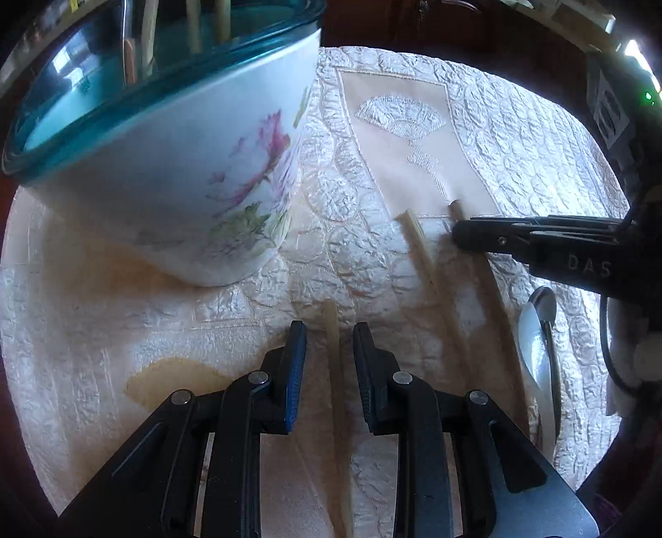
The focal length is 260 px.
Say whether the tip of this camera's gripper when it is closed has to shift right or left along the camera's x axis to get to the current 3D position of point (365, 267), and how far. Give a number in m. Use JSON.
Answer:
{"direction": "right", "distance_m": 0.021}

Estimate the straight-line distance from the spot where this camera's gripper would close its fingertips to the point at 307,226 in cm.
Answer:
6.4

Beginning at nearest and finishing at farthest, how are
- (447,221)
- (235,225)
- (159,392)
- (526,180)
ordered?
(235,225), (159,392), (447,221), (526,180)

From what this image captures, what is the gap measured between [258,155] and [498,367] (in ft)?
0.521

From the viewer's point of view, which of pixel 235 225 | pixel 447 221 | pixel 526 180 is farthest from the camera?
pixel 526 180

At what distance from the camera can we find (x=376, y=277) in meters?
0.137

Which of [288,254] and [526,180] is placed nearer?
[288,254]

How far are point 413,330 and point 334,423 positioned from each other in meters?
0.062

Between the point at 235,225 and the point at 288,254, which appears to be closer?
the point at 235,225

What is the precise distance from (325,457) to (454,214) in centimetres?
16.7

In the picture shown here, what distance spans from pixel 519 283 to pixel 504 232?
6.5 cm

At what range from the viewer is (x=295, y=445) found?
0.101m

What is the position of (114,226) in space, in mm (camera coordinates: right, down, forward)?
(-59, -12, 51)

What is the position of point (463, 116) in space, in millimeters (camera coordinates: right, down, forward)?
(125, -142, 179)

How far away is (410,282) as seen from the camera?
0.136m

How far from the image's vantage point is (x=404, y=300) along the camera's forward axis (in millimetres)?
132

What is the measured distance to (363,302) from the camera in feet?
0.430

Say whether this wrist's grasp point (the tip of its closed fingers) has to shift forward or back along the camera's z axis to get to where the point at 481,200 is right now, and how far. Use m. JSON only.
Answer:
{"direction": "forward", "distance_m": 0.034}

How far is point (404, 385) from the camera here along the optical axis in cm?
7.5

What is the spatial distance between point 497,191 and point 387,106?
11.5 cm

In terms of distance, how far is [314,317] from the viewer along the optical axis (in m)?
0.128

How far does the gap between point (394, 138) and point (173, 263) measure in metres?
0.172

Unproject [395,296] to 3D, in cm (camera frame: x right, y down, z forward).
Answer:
(3.6, 1.4, 13.3)

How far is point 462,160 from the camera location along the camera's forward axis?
0.176m

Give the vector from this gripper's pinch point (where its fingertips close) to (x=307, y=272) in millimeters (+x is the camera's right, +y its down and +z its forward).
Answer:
(-11, -34, 6)

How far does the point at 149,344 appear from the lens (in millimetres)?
112

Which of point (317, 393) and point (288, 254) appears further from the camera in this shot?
point (288, 254)
